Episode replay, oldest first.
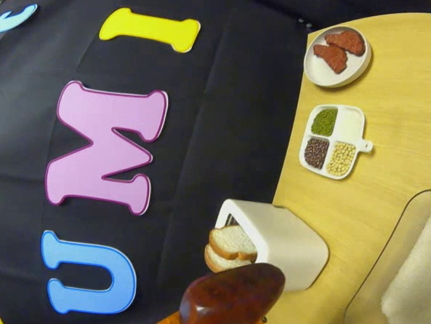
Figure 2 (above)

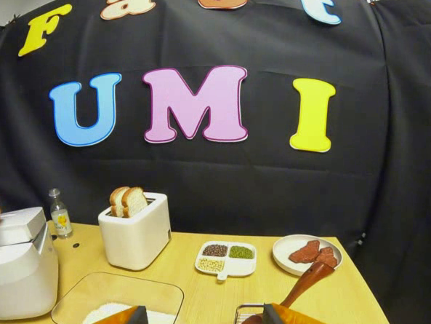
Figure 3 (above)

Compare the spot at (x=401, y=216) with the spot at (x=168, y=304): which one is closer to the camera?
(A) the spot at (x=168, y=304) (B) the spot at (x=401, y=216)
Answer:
(A) the spot at (x=168, y=304)
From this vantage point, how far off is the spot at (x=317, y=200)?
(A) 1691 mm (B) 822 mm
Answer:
(B) 822 mm
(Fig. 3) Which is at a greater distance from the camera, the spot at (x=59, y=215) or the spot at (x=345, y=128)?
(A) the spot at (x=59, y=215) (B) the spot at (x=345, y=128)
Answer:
(B) the spot at (x=345, y=128)
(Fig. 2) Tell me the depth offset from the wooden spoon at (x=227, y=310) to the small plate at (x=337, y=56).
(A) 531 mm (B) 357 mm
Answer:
(B) 357 mm
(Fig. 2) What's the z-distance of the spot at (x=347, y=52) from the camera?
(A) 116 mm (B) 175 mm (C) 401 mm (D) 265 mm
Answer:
(C) 401 mm
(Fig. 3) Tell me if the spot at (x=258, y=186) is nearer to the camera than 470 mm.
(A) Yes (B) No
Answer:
(B) No
